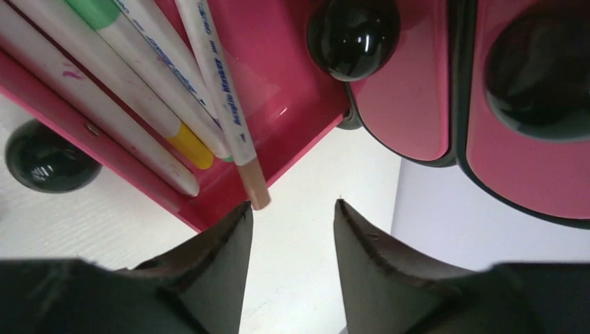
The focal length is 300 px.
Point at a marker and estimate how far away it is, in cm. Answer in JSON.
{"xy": [197, 22], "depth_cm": 12.7}
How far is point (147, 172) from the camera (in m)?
0.149
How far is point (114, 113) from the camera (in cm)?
13.2
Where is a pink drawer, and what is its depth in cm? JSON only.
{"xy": [296, 104], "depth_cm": 19.8}
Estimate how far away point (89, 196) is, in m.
0.156
